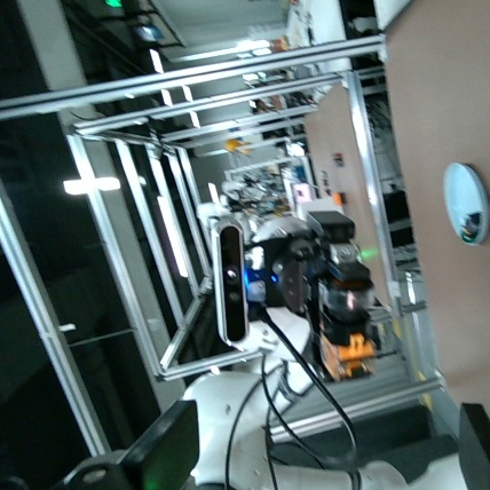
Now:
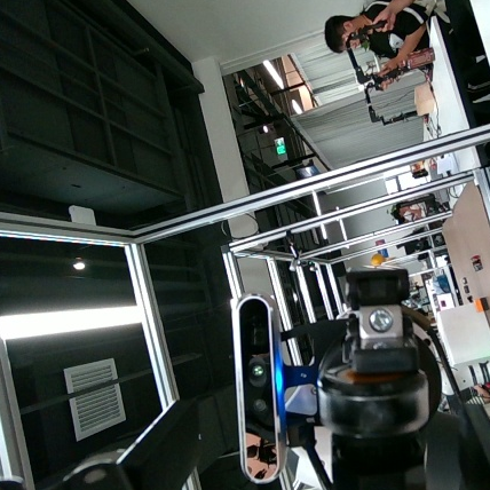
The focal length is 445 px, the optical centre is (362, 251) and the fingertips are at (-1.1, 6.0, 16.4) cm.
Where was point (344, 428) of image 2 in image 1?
[334, 306]
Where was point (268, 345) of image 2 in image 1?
[238, 257]
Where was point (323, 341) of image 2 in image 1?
[272, 252]
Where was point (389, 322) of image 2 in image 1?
[350, 254]
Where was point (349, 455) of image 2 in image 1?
[340, 317]
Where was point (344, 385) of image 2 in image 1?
[334, 286]
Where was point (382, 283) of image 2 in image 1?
[341, 230]
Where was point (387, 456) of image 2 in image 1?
[358, 317]
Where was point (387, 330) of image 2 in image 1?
[349, 258]
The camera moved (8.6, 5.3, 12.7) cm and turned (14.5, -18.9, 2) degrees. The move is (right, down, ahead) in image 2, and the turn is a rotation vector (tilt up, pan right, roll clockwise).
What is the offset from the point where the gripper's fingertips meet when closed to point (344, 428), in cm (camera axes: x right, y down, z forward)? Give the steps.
Match in image 1: (334, 306)
Lens distortion: small
Corrected for the turn = (334, 306) rotated by (-14.5, 18.9, -2) degrees = (492, 430)
Disparity in x = 492 − 344 = 148 px
Pixels from centre = 492 − 362 = 130 px
Depth = (focal length × move right − pixels from centre × move ahead) / disparity = (445 × 8.6 − 130 × 12.7) / 148 = (3827 − 1651) / 148 = 2176 / 148 = 14.7 cm
Right of the camera = (x − centre x) × depth / focal length = (344 − 362) × 14.7 / 445 = -0.6 cm
Down from the camera = (y − centre y) × depth / focal length = (428 − 251) × 14.7 / 445 = 5.8 cm
Offset = (right, down, depth) − fingertips = (-0.6, 5.8, 14.7) − (-1.1, 6.0, 16.4) = (0.5, -0.2, -1.7) cm
If I closed now, would that point be between the fingertips? yes
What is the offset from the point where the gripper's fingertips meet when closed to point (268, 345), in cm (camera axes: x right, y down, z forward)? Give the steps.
Match in image 1: (238, 257)
Lens distortion: small
Corrected for the turn = (238, 257) rotated by (-14.5, 18.9, -2) degrees = (389, 373)
Disparity in x = 389 − 268 = 121 px
Pixels from centre = 389 − 362 = 27 px
Depth = (focal length × move right − pixels from centre × move ahead) / disparity = (445 × 8.6 − 27 × 12.7) / 121 = (3827 − 342.9) / 121 = 3484.1 / 121 = 28.8 cm
Right of the camera = (x − centre x) × depth / focal length = (268 − 362) × 28.8 / 445 = -6.1 cm
Down from the camera = (y − centre y) × depth / focal length = (345 − 251) × 28.8 / 445 = 6.1 cm
Offset = (right, down, depth) − fingertips = (-6.1, 6.1, 28.8) − (-1.1, 6.0, 16.4) = (-5.0, 0.1, 12.4) cm
If I closed now, would that point be between the fingertips? no
